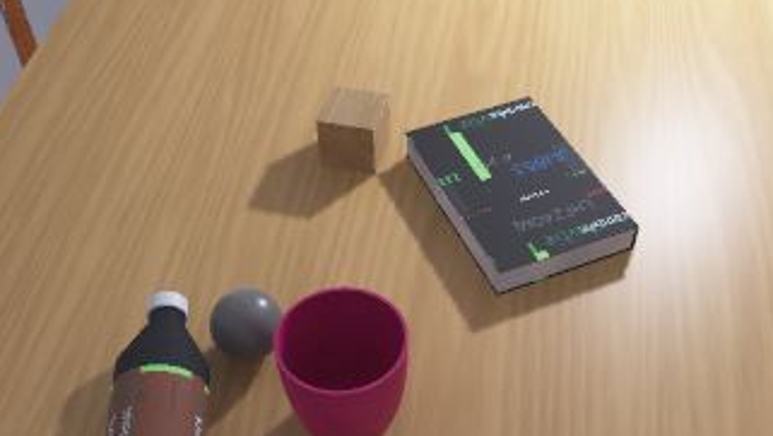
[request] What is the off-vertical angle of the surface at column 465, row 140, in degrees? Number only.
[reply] 90
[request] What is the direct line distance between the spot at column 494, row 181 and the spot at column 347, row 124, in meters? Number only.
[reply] 0.14
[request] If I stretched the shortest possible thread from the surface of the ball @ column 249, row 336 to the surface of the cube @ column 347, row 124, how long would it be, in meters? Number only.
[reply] 0.19
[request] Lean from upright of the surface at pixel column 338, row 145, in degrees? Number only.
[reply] 0
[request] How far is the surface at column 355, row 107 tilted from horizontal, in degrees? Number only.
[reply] 0
